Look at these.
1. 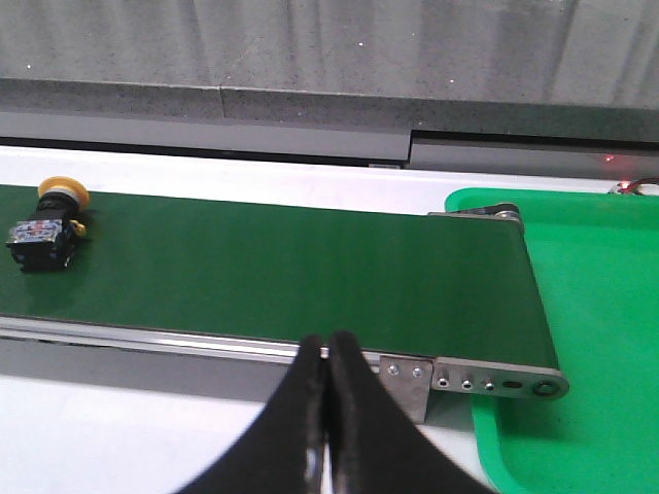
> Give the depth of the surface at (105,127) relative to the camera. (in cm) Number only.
62.7
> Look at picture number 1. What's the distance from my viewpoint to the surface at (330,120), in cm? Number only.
58.5
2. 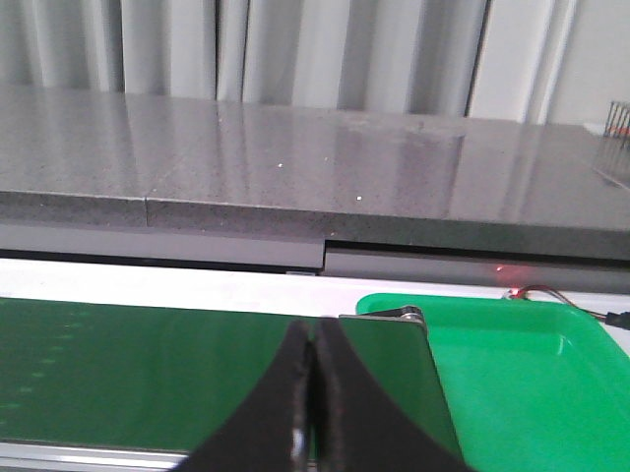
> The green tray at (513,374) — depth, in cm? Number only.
48.1
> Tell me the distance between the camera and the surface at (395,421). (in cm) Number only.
7.2
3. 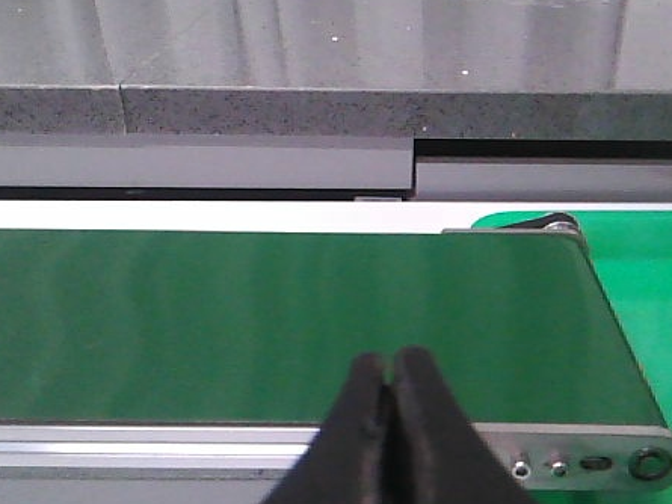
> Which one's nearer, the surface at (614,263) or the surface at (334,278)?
surface at (334,278)
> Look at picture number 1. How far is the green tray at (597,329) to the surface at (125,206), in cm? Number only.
41.5
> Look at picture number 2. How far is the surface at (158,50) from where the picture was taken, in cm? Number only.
111.1
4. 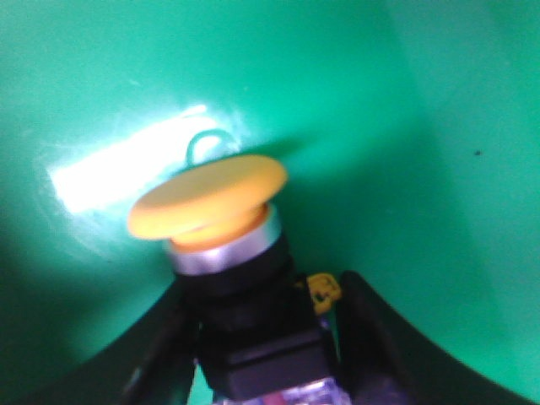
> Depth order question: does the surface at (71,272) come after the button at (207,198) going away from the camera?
Yes.
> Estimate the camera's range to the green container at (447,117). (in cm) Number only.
11.5
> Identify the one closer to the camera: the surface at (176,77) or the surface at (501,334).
surface at (176,77)
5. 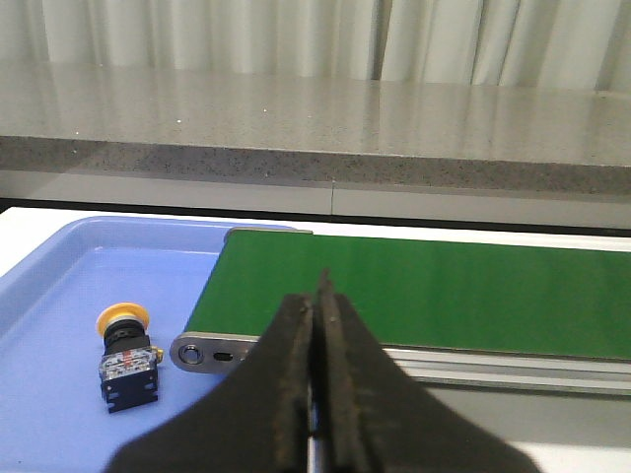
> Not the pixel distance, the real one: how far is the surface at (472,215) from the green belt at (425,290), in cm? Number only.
29.1
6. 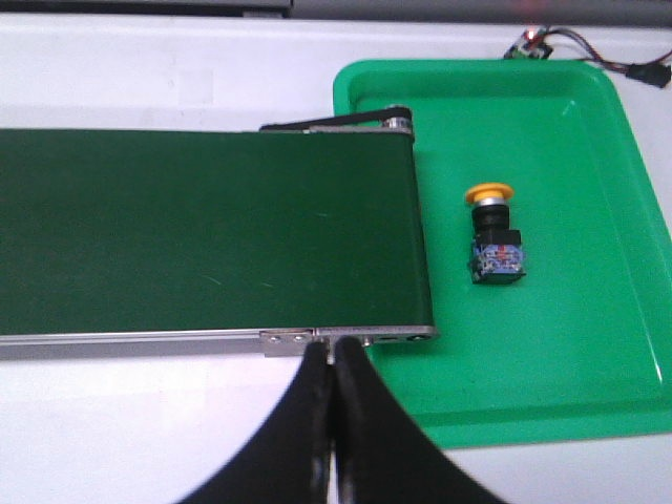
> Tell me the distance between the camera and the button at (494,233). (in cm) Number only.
39.8
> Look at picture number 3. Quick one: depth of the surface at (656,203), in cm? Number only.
59.0
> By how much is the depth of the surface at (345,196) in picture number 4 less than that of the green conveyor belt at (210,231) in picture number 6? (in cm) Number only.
22.4
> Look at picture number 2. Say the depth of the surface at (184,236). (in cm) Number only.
60.8
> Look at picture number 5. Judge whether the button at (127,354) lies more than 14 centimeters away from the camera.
Yes.
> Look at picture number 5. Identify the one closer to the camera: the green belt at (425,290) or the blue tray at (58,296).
green belt
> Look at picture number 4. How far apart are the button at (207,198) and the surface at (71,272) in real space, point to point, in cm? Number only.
5.6
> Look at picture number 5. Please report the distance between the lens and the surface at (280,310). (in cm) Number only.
10.9
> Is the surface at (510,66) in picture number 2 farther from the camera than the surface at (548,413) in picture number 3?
Yes.
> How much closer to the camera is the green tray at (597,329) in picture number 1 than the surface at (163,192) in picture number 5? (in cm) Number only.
19.5
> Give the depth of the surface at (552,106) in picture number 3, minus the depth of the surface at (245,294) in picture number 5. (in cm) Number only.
19.7
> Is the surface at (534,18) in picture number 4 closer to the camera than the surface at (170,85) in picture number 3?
Yes.
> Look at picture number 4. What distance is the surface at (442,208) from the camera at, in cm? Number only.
12.1
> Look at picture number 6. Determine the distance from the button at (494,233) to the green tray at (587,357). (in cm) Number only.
11.7
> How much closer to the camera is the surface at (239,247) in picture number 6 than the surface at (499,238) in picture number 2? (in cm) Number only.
25.9
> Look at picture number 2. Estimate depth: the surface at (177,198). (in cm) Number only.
59.1
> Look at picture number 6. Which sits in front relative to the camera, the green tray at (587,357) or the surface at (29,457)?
surface at (29,457)
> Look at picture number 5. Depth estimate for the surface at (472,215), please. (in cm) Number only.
62.2
